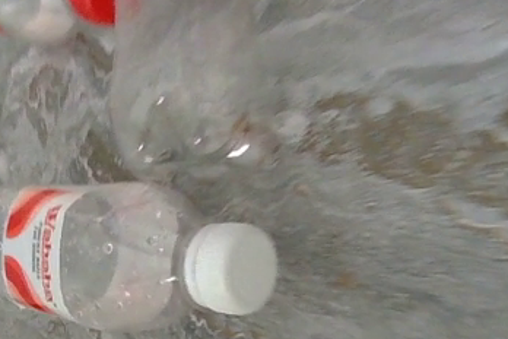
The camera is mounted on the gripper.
Question: To put a marker next to the white-capped bottle @ (107,254) on the side farthest from the white cap @ (231,265), should it go on the left or right of the white-capped bottle @ (107,254) in the photo?
Answer: left

Question: Looking from the camera, where would a wedge on the white cap @ (231,265) stop it from drifting sideways into the white-capped bottle @ (107,254), left or right?
Answer: left

